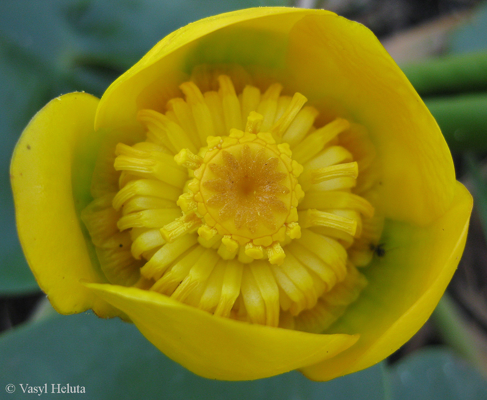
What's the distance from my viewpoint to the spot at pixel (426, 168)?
about 67 mm
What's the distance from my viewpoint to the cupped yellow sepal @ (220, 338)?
about 56 mm
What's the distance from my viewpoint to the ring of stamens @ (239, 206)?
about 67 mm
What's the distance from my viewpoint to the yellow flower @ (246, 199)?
about 68 mm
